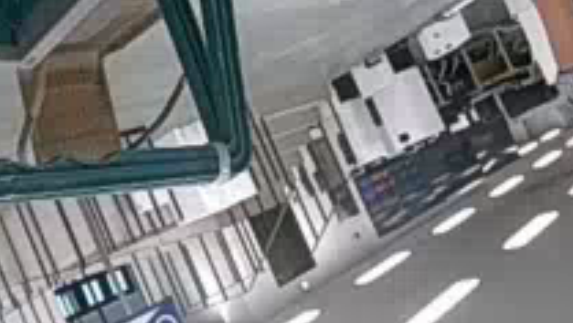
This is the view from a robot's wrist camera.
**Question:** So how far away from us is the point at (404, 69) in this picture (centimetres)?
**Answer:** 658.4 cm.

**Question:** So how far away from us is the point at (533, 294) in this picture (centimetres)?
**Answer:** 505.0 cm.

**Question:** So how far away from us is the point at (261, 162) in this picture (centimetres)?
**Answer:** 619.6 cm.

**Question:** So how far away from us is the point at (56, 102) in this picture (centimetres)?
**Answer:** 173.5 cm.

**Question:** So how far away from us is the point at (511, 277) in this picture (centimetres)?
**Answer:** 567.3 cm.

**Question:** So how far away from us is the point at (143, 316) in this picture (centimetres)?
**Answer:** 395.0 cm.

